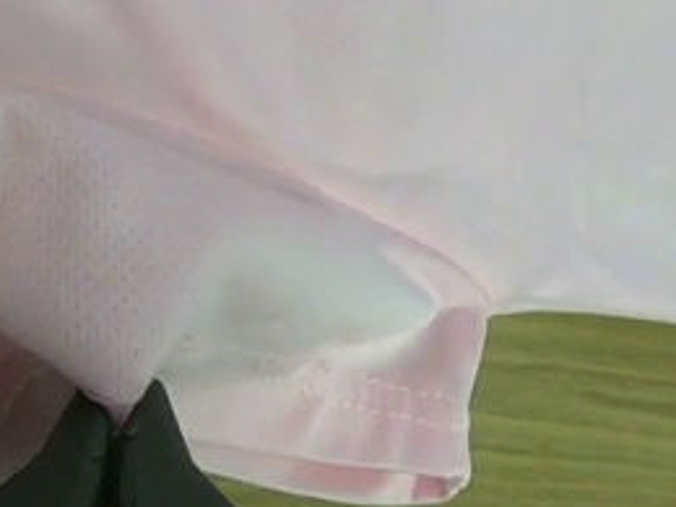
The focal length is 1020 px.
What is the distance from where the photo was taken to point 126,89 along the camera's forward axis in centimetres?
18.4

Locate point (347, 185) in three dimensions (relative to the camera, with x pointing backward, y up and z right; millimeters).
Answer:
(-216, 14, 1)

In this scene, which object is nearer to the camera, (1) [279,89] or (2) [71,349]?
(2) [71,349]

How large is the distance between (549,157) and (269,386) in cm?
8.6

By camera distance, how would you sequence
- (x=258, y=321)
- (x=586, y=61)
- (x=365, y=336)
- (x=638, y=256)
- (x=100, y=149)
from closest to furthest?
(x=100, y=149)
(x=258, y=321)
(x=365, y=336)
(x=586, y=61)
(x=638, y=256)

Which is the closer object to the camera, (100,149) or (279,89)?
(100,149)

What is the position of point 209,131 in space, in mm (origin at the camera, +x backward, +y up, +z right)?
(-195, 23, -25)

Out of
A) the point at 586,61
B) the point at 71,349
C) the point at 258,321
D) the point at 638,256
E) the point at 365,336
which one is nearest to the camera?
the point at 71,349

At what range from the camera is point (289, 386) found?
209 mm

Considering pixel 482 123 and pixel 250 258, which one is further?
pixel 482 123

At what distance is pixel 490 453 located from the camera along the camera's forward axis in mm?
269

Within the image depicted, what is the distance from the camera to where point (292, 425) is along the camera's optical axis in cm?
21.3

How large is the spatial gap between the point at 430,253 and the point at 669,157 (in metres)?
0.069

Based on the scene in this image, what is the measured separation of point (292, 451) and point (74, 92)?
8.8cm

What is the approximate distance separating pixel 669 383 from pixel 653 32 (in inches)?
3.98

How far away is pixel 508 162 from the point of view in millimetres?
236

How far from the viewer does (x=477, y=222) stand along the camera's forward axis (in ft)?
0.779

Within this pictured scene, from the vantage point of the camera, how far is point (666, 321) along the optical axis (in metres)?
0.283

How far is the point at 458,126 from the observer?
0.225 m

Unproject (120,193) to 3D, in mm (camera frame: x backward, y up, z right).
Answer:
(-158, 9, -34)

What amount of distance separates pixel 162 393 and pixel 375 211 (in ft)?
0.306

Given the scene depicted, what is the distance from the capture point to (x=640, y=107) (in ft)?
0.820

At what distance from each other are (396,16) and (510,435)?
0.117 meters
